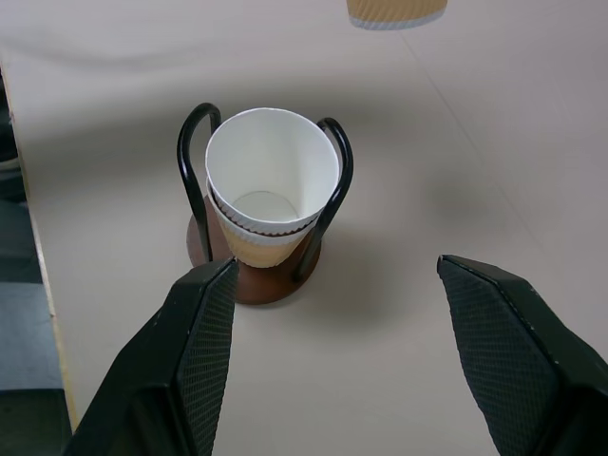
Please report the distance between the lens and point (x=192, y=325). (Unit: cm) 6.7 cm
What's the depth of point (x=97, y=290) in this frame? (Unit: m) 0.273 m
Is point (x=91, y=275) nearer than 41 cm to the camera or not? yes
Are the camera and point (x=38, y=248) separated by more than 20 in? no
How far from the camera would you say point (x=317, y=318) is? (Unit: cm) 28.6 cm
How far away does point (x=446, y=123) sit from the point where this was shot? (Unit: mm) 388 mm
